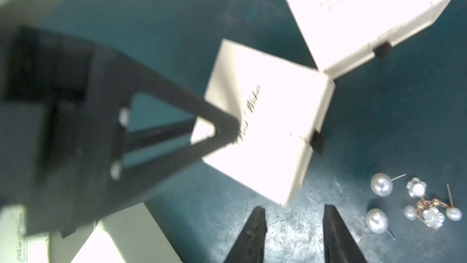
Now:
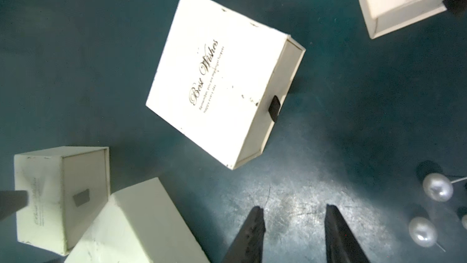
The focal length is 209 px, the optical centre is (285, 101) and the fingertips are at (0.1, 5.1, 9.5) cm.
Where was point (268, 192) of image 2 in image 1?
[246, 205]
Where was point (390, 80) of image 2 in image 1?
[341, 103]
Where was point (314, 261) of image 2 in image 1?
out of view
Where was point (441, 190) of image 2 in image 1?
[384, 187]
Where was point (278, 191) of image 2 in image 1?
[254, 204]
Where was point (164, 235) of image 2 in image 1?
[151, 257]
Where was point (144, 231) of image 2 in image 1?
[131, 254]
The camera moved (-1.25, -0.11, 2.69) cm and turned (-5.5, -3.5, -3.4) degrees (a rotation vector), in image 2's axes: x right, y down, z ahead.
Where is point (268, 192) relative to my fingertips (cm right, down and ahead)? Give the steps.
Match in image 1: (246, 205)
Lens distortion: small
Without the rotation = (246, 205) rotated by (5.5, 3.5, 3.4) degrees = (255, 178)
Disparity in y = 178 - 192 = -14 px
Pixels from centre = 178 - 101 = 77 px
Depth = (focal length * move down - pixels from centre * move ahead) / disparity = (209 * (-0.11) - 77 * 2.69) / (-14) = (-22.99 - 207.13) / (-14) = -230.12 / (-14) = 16.4 cm
Right of the camera ~ -1.3 cm
Down from the camera ~ 6.7 cm
Offset = (right, down, depth) - fingertips = (-1.3, 6.7, 16.4) - (0.1, 5.1, 9.5) = (-1.4, 1.6, 6.9) cm
Is that point where the fingertips would close? no
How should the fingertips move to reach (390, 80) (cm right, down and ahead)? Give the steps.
Match in image 1: (341, 103)
Lens distortion: small
Without the rotation = (341, 103) rotated by (5.5, 3.5, 3.4) degrees = (355, 87)
Disparity in x = 355 - 390 = -35 px
Pixels from centre = 355 - 285 = 70 px
Depth = (focal length * move right - pixels from centre * move ahead) / disparity = (209 * (-1.25) - 70 * 2.69) / (-35) = (-261.25 - 188.3) / (-35) = -449.55 / (-35) = 12.8 cm
Right of the camera = (x - centre x) * depth / focal length = (390 - 285) * 12.8 / 209 = 6.4 cm
Down from the camera = (y - centre y) * depth / focal length = (80 - 101) * 12.8 / 209 = -1.3 cm
Offset = (right, down, depth) - fingertips = (6.4, -1.3, 12.8) - (0.1, 5.1, 9.5) = (6.3, -6.4, 3.3) cm
Is that point where the fingertips would close? no
